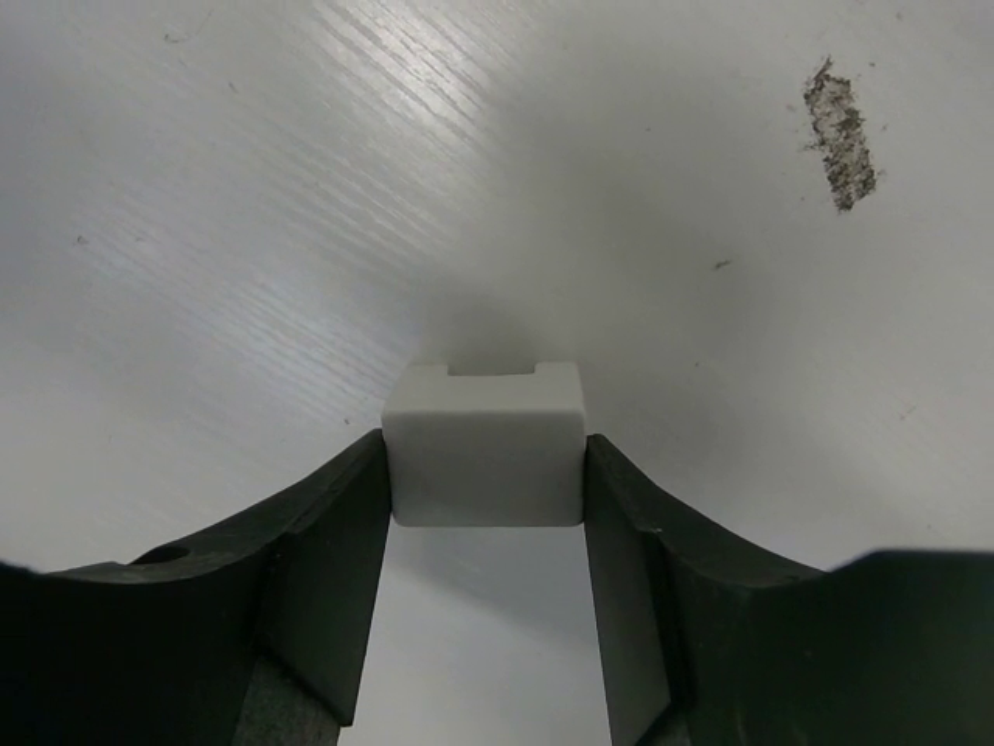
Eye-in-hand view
distance camera to the small white block at [485, 449] - 13.6 centimetres.
the small white block at [485, 449] width across - 4.4 centimetres.
